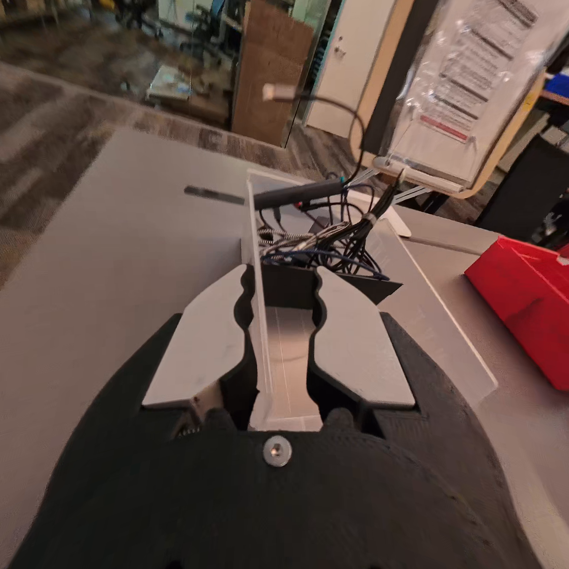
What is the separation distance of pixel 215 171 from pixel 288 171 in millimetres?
2087

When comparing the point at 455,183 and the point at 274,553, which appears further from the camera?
the point at 455,183

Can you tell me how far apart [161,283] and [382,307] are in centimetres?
28.8

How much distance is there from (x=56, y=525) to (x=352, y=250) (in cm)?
31.8

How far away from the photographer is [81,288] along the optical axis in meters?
0.242

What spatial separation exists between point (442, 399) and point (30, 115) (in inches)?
101.29

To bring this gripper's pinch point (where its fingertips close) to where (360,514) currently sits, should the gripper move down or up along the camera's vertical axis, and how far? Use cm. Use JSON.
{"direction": "down", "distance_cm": 4.9}

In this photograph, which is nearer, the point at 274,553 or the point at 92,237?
the point at 274,553

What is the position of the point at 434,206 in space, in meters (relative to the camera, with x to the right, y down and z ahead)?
(1.595, -0.835, 2.542)

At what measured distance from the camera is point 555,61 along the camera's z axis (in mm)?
2726

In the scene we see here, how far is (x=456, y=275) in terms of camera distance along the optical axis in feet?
1.790

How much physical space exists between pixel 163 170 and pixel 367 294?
401mm

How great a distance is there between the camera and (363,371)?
0.231ft

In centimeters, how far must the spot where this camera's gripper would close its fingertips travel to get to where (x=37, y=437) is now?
21.1

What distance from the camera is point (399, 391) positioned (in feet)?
0.213

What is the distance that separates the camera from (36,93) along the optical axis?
176.6 centimetres

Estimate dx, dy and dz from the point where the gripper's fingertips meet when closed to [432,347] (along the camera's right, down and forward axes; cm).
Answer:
(16.5, 7.9, 12.2)

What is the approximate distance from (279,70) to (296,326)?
8.815 feet

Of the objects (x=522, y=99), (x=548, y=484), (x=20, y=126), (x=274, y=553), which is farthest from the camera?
(x=20, y=126)

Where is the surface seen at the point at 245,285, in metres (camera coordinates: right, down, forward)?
(-0.018, 0.000, 0.112)

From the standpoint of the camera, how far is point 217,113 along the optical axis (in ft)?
7.766

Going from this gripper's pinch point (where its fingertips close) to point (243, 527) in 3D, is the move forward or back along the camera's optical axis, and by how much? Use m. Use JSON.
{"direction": "back", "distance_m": 0.104}

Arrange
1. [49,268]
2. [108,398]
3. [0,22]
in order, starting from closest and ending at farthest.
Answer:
[108,398]
[49,268]
[0,22]

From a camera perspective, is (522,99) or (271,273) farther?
(522,99)

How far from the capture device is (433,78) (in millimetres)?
380

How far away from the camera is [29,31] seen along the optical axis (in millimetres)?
2441

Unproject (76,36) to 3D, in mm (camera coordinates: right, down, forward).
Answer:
(-2455, -2923, 2815)
